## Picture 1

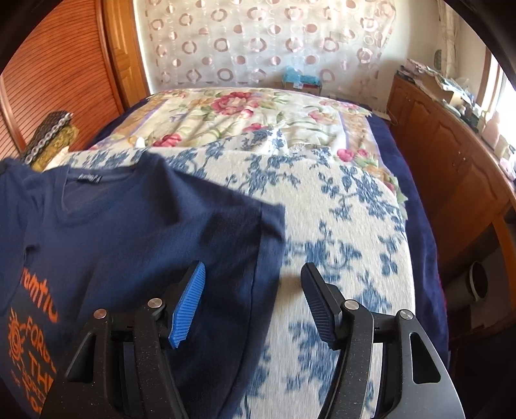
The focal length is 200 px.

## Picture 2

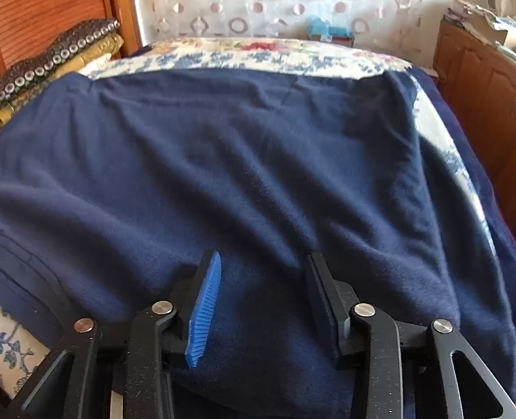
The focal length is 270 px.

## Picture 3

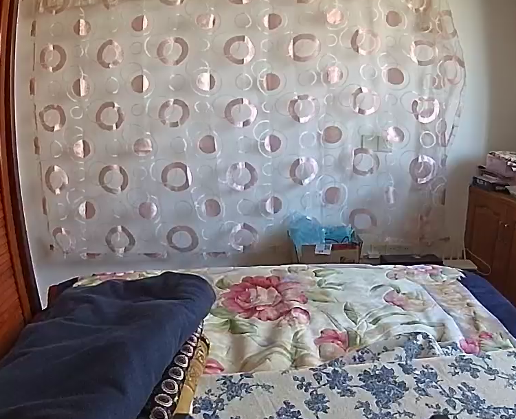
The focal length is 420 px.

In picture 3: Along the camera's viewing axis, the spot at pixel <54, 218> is 204.1 centimeters out.
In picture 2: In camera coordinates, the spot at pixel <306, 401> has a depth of 8.6 centimeters.
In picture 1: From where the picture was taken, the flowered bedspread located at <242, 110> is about 82.6 centimeters away.
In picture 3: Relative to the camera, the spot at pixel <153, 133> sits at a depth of 201.2 centimeters.
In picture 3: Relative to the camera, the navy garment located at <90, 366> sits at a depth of 28.5 centimeters.
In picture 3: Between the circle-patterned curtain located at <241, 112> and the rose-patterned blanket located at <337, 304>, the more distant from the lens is the circle-patterned curtain.
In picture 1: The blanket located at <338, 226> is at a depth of 14.2 centimeters.
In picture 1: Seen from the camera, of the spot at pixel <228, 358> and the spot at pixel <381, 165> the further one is the spot at pixel <381, 165>.
